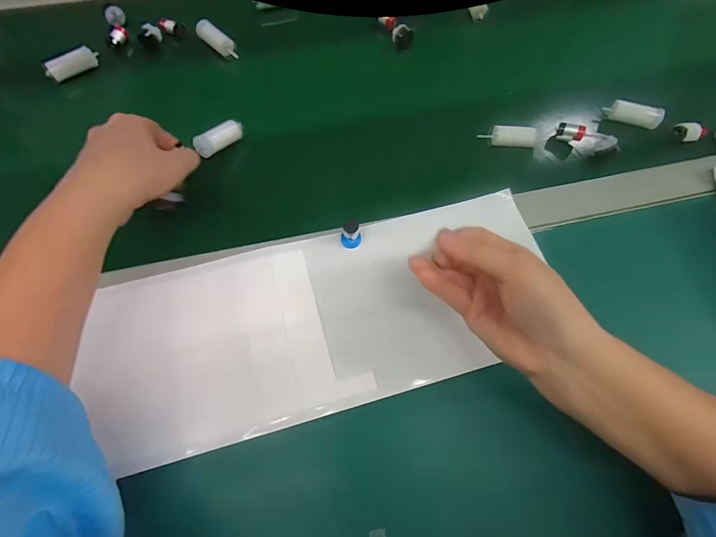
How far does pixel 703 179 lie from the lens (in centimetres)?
36.1

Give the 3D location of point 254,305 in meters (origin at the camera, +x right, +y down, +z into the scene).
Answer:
(-0.089, 0.032, 0.310)

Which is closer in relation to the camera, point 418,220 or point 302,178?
point 418,220

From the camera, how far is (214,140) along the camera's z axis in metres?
0.354

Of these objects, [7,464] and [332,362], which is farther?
[332,362]

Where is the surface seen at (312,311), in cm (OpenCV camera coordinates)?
(-3.9, 3.7, 30.8)

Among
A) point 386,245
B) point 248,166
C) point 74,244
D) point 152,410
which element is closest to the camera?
point 74,244

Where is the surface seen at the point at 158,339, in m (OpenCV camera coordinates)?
(-0.159, 0.056, 0.287)

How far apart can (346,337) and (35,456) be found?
0.648 ft

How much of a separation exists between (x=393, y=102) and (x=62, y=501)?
1.812ft

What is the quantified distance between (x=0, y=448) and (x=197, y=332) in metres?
0.139

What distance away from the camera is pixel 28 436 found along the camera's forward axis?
175 millimetres

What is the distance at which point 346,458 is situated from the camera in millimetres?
334

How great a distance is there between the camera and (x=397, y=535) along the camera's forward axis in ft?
1.004

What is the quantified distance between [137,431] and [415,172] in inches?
18.49

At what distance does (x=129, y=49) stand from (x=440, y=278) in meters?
0.481

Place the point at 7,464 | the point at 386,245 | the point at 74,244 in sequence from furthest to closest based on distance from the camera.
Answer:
1. the point at 386,245
2. the point at 74,244
3. the point at 7,464

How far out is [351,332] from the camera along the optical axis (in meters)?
0.305

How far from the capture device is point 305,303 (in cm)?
31.2

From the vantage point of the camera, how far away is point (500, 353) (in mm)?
247

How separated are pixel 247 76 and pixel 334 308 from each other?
0.371m

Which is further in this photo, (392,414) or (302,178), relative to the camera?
(302,178)

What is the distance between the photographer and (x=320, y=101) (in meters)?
0.535
